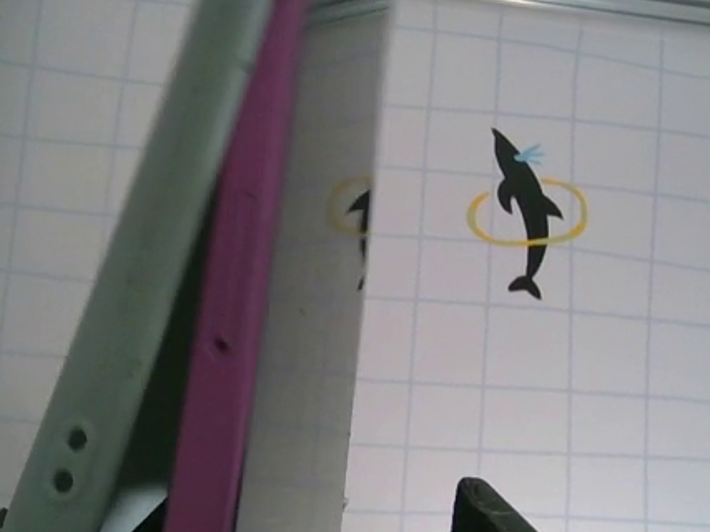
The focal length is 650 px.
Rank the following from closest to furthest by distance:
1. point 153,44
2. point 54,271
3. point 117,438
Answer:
point 117,438, point 54,271, point 153,44

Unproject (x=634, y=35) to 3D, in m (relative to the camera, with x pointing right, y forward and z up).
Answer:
(0.322, 0.777, 0.266)

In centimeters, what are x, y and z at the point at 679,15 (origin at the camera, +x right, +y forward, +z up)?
(36.5, 76.0, 28.1)

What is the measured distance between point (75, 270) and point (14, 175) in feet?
0.378

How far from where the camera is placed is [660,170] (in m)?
0.759

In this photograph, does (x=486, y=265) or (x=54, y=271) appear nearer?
(x=54, y=271)

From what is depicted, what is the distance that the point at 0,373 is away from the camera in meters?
0.611

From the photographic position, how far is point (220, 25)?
0.087 metres

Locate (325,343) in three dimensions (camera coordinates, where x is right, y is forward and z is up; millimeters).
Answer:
(-5, 99, -12)

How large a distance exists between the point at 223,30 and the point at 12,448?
25.15 inches

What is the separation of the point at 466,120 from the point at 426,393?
0.300m

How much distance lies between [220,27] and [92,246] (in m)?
0.610

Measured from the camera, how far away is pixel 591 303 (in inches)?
28.45

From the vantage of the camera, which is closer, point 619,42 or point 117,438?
point 117,438

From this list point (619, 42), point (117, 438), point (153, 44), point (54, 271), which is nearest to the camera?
point (117, 438)

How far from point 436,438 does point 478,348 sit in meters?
0.104

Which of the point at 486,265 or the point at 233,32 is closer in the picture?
the point at 233,32

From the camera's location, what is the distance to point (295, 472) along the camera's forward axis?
0.092 meters

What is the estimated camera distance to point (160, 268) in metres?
0.077

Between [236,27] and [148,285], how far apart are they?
3.7 cm

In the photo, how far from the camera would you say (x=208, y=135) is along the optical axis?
0.084m

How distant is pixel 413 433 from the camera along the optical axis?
2.200 ft

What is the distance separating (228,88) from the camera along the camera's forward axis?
85 millimetres
